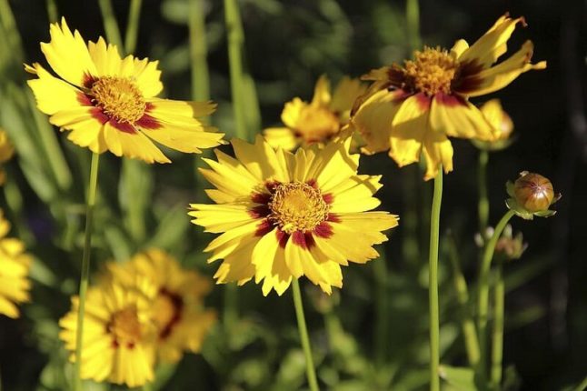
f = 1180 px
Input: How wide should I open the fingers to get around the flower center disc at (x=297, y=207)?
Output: Probably around 1.4 cm.
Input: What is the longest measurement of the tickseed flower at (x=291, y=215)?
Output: 4.8 cm, roughly.
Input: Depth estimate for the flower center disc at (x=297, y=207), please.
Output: I'd say 27.1 cm.
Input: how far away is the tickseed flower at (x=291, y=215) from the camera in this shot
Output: Depth: 27.0 cm.
